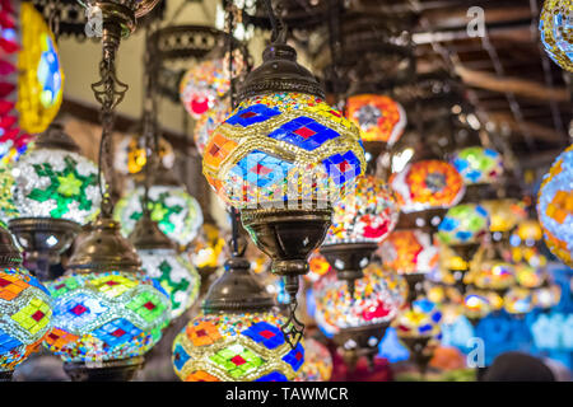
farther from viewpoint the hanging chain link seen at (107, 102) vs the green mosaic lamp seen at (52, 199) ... green mosaic lamp
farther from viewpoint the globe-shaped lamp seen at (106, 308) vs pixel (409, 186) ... pixel (409, 186)
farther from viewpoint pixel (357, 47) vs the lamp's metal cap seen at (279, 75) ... pixel (357, 47)
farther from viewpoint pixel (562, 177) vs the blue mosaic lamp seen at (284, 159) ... pixel (562, 177)
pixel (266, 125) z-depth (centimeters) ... 81.1
